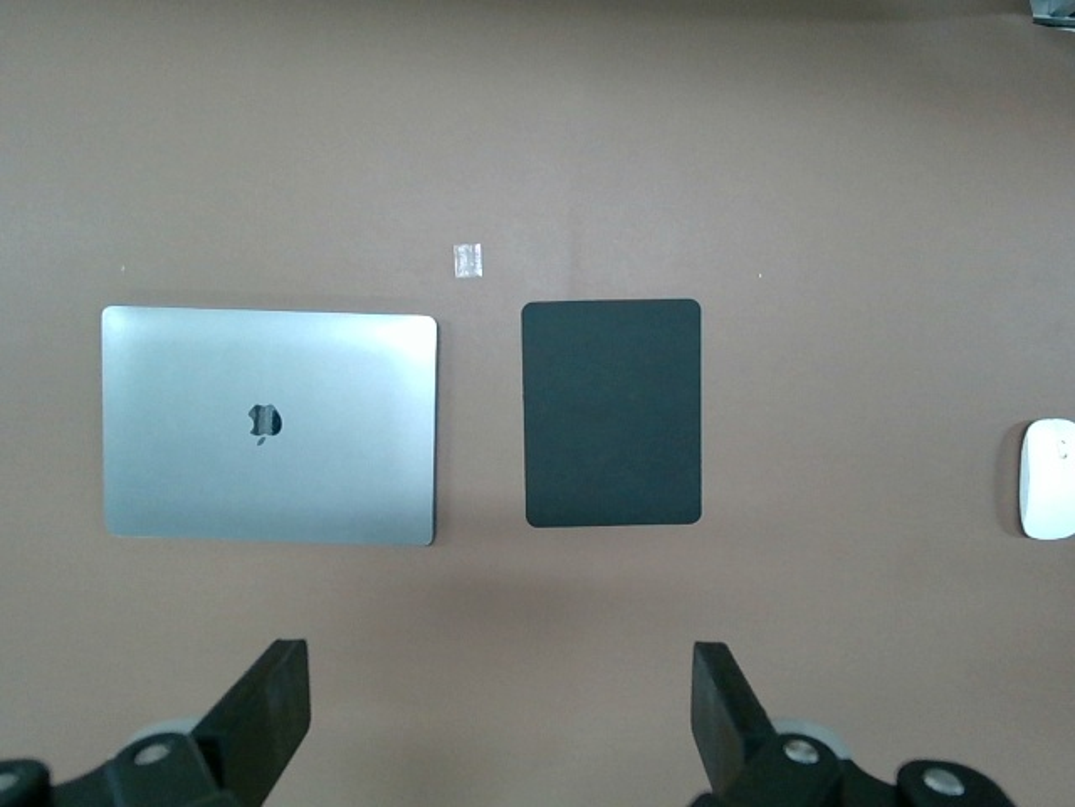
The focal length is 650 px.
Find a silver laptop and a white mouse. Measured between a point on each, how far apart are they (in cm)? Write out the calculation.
Silver laptop: at (259, 424), depth: about 58.8 cm
White mouse: at (1047, 478), depth: about 59.1 cm
Difference in the image plane: about 72.0 cm
Depth difference = 59.1 - 58.8 = 0.3 cm
Distance = sqrt(difference in the image plane^2 + depth difference^2) = sqrt(72.0^2 + 0.3^2) = 72.0 cm
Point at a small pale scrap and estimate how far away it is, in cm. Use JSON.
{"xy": [467, 253], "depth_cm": 58.4}
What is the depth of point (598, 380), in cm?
59.3
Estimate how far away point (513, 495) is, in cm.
60.2
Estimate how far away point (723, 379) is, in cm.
59.4
